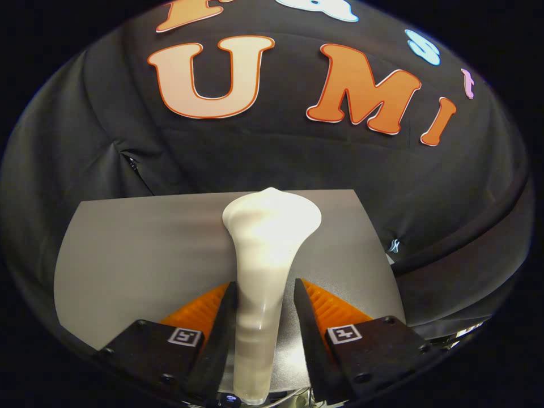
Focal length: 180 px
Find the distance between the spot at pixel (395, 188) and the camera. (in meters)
0.734m
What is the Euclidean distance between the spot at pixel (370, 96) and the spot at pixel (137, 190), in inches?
36.3in
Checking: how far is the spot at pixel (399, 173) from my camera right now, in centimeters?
66.1cm
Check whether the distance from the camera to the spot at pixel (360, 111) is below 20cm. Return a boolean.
False
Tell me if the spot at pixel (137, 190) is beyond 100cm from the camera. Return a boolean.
False
